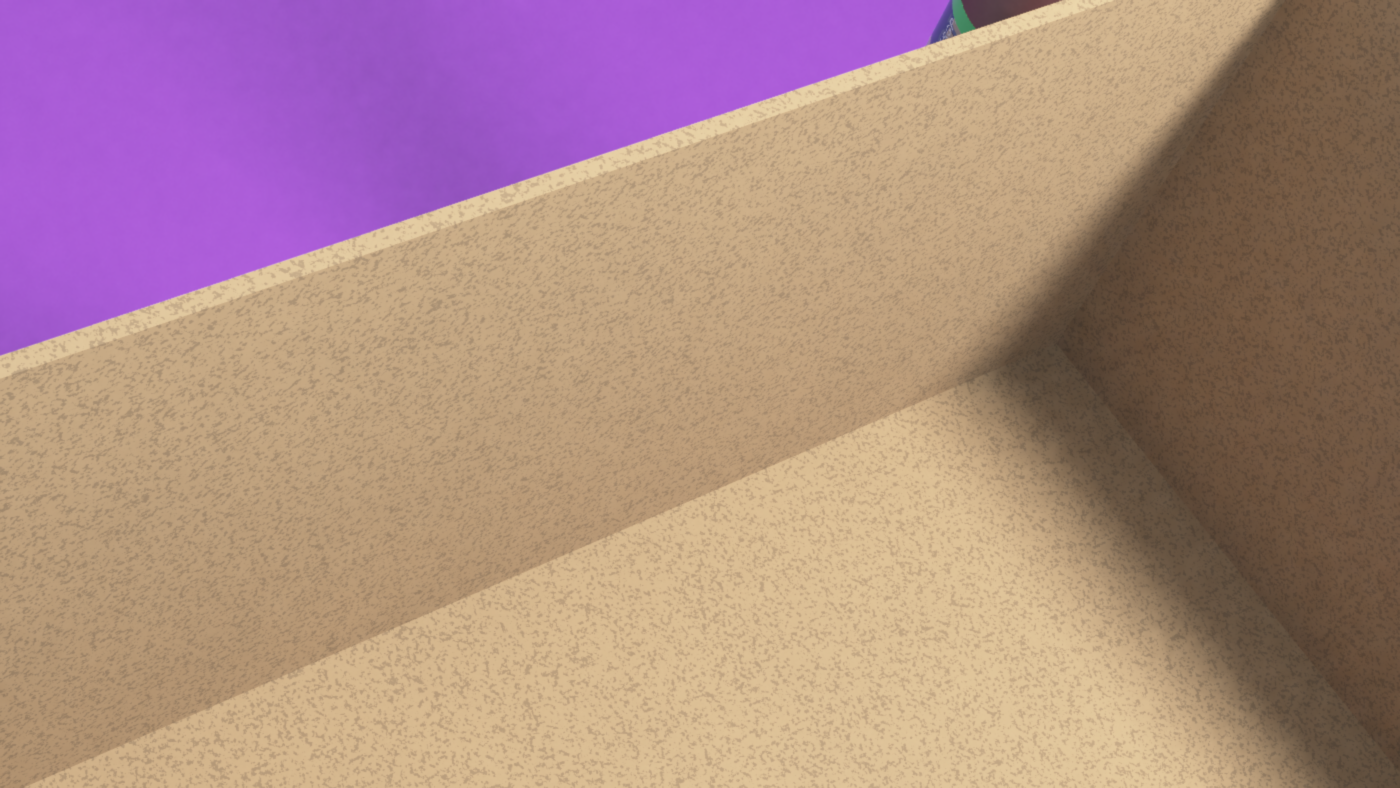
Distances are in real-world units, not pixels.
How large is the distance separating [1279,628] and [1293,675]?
0.019m

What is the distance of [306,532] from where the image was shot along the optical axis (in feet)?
2.453

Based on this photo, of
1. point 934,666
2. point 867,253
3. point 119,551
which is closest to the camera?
point 119,551

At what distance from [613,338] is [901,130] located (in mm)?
100

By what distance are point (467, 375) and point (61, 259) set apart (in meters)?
1.202

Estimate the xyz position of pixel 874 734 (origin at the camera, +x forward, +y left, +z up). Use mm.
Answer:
(872, -56, -109)

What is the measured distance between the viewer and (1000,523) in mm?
939

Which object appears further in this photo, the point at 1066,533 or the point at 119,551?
the point at 1066,533

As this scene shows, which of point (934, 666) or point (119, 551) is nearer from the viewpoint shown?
point (119, 551)

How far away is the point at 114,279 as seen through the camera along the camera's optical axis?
1.869m

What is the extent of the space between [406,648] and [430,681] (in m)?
0.013

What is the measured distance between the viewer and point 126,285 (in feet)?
6.134

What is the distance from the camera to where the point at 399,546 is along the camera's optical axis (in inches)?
31.22

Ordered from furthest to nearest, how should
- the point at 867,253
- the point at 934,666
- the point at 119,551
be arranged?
the point at 934,666 > the point at 867,253 > the point at 119,551

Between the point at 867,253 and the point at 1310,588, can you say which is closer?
the point at 867,253

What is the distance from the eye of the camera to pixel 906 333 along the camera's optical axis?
35.34 inches

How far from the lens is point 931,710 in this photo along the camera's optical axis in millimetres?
884

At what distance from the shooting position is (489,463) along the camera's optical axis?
0.783m

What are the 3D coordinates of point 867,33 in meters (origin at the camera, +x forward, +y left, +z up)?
(2.244, -0.139, 0.298)

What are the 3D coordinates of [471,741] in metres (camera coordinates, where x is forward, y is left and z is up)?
(0.826, 0.070, -0.106)

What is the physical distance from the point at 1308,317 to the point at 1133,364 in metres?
0.089

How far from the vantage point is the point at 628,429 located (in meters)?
0.824

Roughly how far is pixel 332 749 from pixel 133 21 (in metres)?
1.299
